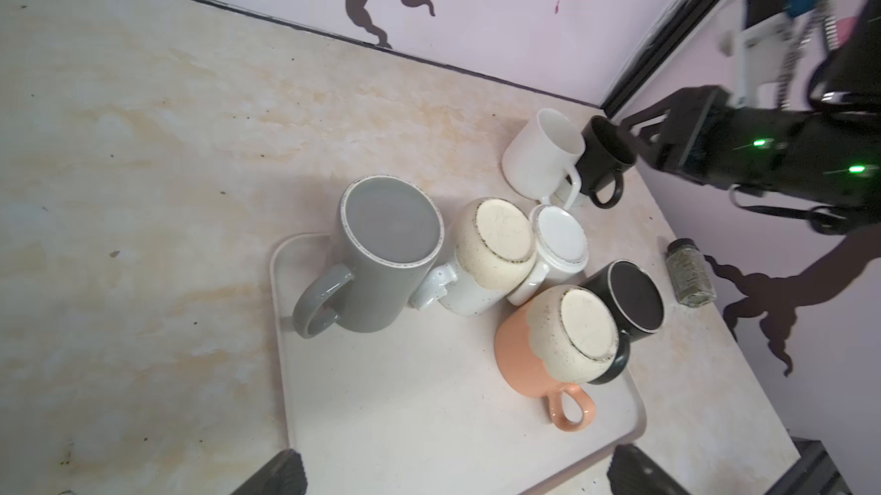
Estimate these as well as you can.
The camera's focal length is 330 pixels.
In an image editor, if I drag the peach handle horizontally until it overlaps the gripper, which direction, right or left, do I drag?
left
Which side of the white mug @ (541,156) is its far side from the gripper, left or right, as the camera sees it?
right
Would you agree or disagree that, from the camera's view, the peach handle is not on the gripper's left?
agree
